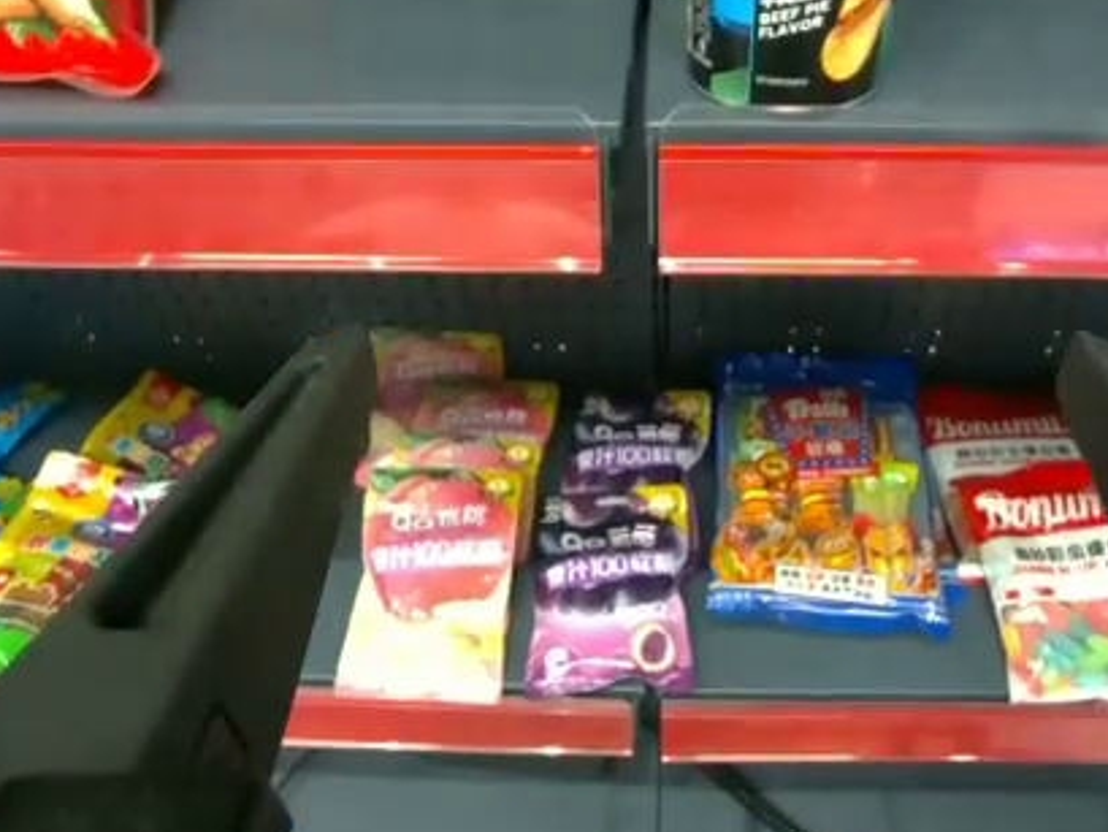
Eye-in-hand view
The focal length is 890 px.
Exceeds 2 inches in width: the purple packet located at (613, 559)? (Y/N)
Y
